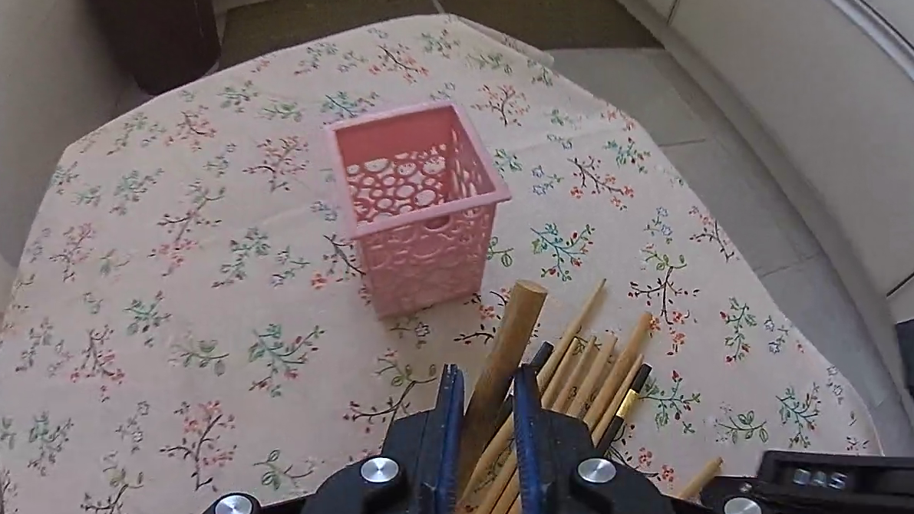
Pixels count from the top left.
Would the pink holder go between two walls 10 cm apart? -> Yep.
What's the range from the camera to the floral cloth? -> About 26.0 cm from the camera.
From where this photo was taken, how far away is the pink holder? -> 30.2 cm or so.
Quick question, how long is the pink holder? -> close to 11.5 cm
